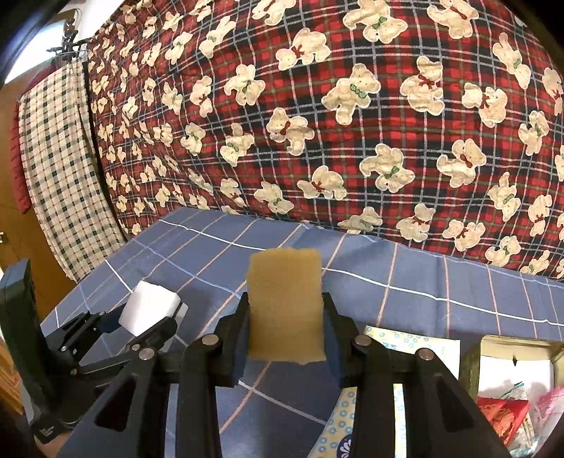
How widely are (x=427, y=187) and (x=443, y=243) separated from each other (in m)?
0.108

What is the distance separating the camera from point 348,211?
33.2cm

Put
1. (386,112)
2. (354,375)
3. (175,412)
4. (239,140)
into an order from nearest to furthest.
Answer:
(354,375), (175,412), (386,112), (239,140)

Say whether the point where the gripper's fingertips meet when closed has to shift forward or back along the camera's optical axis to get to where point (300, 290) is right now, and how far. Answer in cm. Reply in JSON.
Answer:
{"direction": "back", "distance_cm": 2.0}

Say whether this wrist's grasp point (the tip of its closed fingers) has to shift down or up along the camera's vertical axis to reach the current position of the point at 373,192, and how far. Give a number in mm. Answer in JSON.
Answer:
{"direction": "up", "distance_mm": 109}

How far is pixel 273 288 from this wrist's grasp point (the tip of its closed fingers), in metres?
0.024

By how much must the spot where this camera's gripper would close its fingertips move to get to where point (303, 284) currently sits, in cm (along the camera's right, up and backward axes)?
(0.9, 1.5, 1.9)

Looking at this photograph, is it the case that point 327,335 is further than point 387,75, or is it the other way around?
point 387,75

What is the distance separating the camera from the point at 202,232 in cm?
42.0

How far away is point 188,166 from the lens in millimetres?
424

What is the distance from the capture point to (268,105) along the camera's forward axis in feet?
0.872

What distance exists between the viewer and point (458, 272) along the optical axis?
249 millimetres

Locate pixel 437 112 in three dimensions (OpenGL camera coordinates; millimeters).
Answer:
(184, 158, -177)

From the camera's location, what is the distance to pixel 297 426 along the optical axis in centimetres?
13.9

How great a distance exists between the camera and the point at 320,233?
1.196 feet

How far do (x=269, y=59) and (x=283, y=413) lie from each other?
0.413 m

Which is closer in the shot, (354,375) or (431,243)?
(354,375)

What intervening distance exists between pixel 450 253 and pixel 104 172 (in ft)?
3.697

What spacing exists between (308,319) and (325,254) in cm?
22.6

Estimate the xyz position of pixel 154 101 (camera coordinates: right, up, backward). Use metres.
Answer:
(-0.296, 0.320, -0.346)

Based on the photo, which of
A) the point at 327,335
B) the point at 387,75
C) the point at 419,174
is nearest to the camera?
the point at 327,335

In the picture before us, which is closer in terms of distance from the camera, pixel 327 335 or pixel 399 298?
pixel 327 335

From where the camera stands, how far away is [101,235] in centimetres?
70.7

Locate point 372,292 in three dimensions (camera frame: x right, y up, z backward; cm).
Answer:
(11.1, -6.3, -25.5)

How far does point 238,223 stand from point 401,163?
0.318 m

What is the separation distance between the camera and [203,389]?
0.052 m

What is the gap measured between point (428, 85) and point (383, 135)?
0.097 meters
